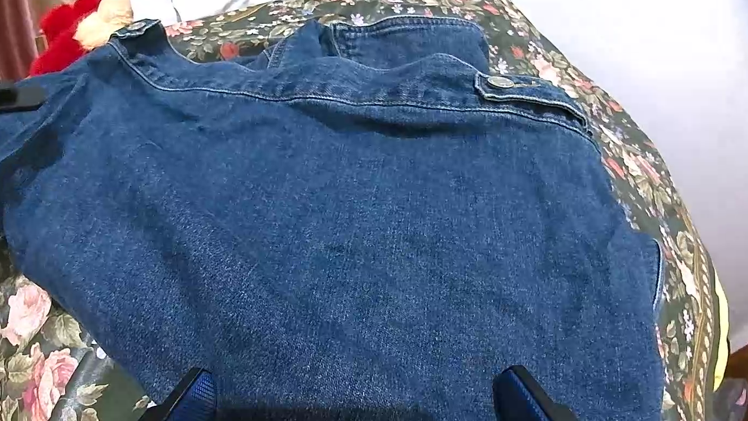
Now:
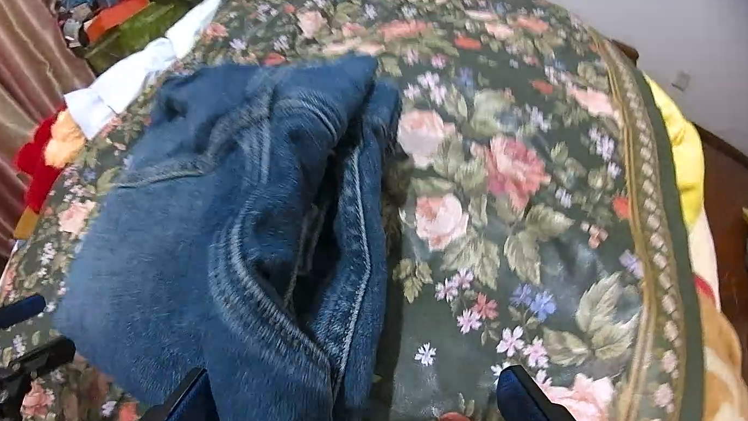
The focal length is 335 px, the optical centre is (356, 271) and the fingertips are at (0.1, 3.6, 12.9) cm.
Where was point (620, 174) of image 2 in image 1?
[691, 357]
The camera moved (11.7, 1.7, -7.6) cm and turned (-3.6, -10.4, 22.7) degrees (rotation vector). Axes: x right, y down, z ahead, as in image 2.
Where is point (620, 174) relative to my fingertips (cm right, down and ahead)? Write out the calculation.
Match in image 1: (691, 357)
Lens distortion: too large to triangulate
Estimated depth: about 18.7 cm
Right of the camera: about 20.0 cm
Down from the camera: about -7.4 cm
Offset = (right, down, depth) - fingertips = (20.0, -7.4, 18.7) - (0.1, 3.6, 12.9) = (19.9, -11.0, 5.8) cm
Between the fingers? no
